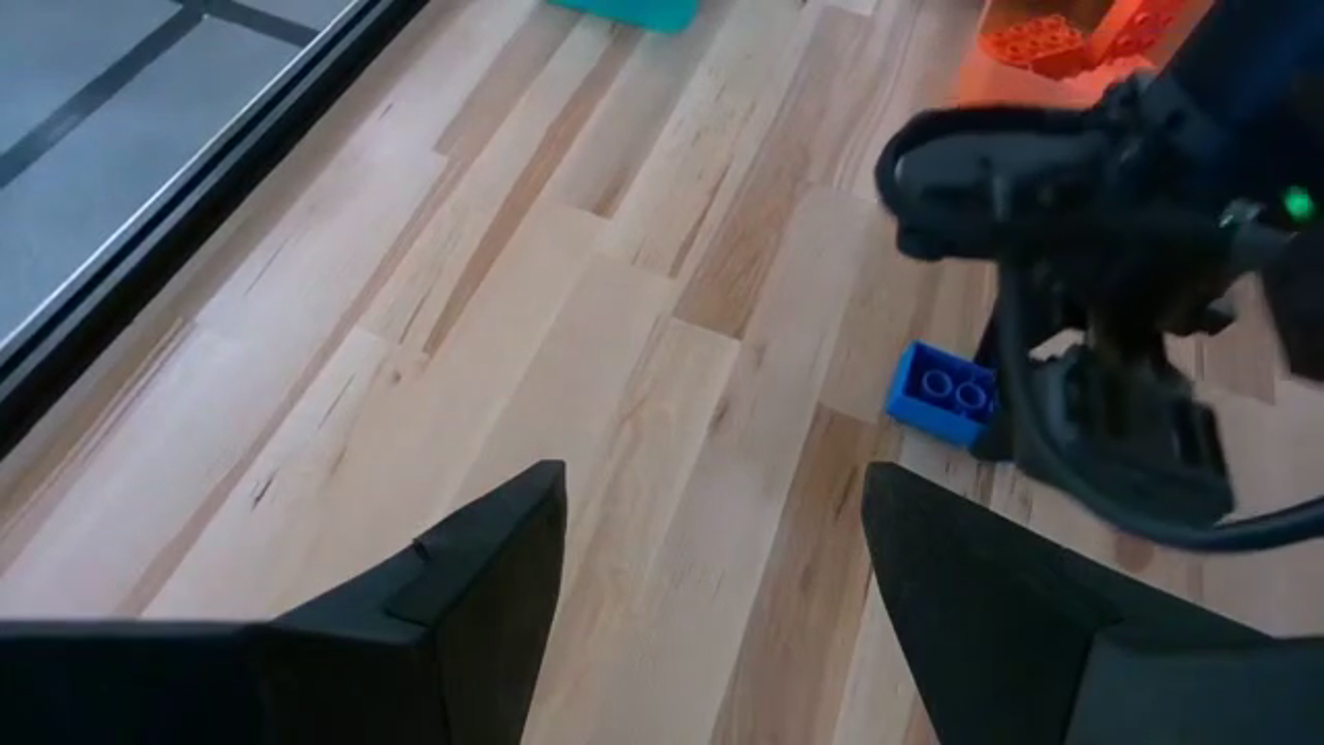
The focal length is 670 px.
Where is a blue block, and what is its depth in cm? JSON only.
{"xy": [944, 385], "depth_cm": 30.8}
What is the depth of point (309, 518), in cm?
27.9
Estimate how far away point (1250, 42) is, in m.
0.173
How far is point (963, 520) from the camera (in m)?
0.084
